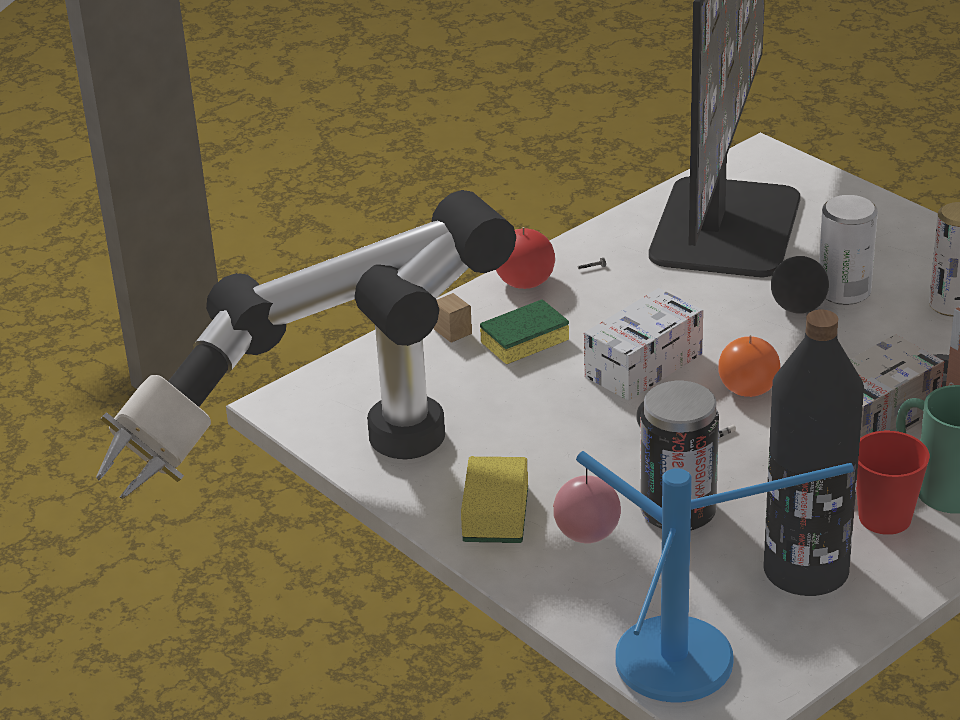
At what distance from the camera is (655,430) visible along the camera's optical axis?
6.938 feet

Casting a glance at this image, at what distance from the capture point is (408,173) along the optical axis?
4455mm

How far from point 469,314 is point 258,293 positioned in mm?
313

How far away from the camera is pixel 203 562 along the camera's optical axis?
342.2 centimetres

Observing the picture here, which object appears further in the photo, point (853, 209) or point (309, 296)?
point (853, 209)

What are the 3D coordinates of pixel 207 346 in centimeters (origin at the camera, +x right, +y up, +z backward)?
(-29.7, 1.5, -224.4)

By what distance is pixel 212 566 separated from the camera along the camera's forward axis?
134.36 inches

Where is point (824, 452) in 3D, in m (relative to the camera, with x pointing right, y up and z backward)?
(0.333, -0.089, -1.986)

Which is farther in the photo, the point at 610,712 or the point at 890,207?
the point at 610,712

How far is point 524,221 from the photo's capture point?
4.27 meters

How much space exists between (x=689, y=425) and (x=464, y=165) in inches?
95.96

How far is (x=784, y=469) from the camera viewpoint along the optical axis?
6.613 feet

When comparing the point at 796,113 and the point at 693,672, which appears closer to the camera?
the point at 693,672

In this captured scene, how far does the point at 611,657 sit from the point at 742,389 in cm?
44.3

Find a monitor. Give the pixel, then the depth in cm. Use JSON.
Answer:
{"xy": [737, 207], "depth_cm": 270.1}

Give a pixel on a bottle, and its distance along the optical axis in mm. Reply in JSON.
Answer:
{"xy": [808, 445], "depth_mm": 1983}

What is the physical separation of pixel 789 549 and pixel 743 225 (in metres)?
0.70

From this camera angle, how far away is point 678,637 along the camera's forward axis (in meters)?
1.98

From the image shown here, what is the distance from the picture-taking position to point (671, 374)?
2417 millimetres
